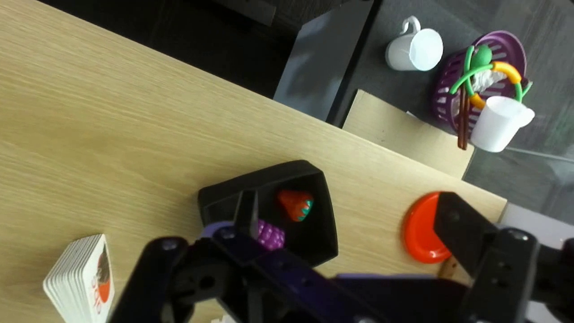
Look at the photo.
Prompt: Would a ruler show the red fruit at pixel column 295, row 204 as wider than 2 cm? Reply YES or NO.
Response: YES.

Prompt: I'd like to know the distance between the red fruit at pixel column 295, row 204 and the purple fruit at pixel column 271, row 235. Reply in plain English.
Response: About 5.5 cm, straight-line.

